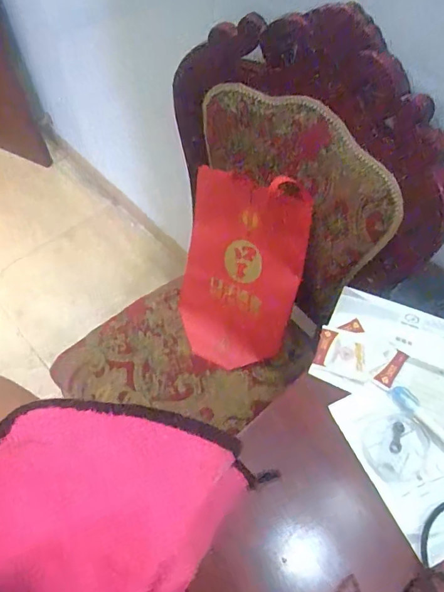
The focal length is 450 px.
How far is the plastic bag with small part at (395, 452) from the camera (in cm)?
59.5
